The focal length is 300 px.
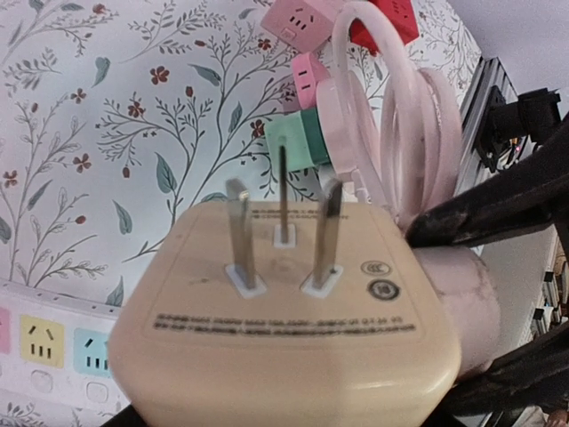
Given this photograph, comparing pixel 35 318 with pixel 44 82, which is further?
pixel 44 82

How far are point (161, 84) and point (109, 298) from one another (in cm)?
17.1

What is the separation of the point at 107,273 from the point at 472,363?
0.223 metres

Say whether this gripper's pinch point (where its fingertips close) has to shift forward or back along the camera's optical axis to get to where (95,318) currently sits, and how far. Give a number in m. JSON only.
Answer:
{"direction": "forward", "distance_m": 0.072}

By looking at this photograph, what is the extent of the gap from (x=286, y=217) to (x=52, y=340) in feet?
0.629

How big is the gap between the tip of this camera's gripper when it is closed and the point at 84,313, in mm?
147

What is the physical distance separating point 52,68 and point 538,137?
23.72 inches

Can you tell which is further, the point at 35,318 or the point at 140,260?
the point at 140,260

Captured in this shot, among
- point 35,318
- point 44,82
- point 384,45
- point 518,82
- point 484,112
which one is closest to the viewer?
point 384,45

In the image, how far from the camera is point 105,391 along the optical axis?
16.0 centimetres

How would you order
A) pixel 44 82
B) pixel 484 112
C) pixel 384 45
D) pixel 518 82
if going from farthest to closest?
pixel 518 82 → pixel 484 112 → pixel 44 82 → pixel 384 45

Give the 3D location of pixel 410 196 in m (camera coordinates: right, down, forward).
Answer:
(0.040, -0.004, 0.088)

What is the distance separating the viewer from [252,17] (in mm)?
255

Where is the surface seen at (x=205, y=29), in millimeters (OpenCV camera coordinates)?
(-68, -162, 235)

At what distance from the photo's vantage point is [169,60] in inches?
8.70

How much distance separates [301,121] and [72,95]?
0.593ft

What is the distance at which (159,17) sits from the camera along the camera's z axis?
0.712 feet

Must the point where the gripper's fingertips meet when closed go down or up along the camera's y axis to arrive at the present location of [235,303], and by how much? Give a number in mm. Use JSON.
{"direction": "up", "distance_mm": 38}

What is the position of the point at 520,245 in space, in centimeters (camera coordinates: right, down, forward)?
(48.4, 7.2, 48.1)

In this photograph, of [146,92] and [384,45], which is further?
[146,92]

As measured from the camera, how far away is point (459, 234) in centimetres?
6.2

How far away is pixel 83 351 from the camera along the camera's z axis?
0.157 meters

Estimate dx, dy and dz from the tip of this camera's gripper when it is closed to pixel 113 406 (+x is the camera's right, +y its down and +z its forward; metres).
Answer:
(-0.119, 0.087, 0.068)

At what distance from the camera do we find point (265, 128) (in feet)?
0.767

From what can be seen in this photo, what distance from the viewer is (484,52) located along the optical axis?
1.675 ft

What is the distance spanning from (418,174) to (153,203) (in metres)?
0.188

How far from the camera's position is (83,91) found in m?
0.190
